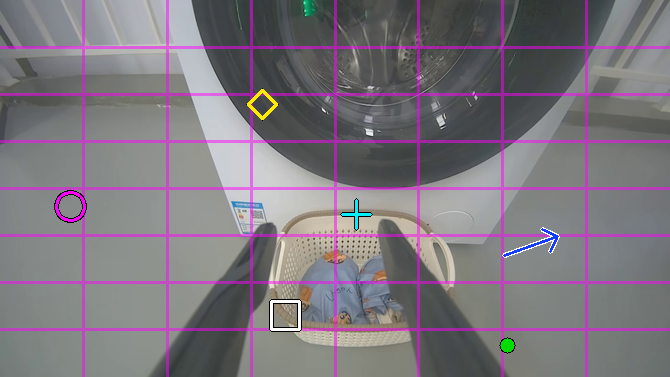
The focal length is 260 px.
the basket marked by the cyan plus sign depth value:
53.5cm
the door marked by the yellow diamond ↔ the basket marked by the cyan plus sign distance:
28.2cm
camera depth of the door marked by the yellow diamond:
36.9cm
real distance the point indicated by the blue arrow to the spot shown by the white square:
69.9cm
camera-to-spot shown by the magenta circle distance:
70.9cm
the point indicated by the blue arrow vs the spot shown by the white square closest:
the spot shown by the white square
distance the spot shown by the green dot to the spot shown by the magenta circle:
110.7cm
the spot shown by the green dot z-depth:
46.2cm
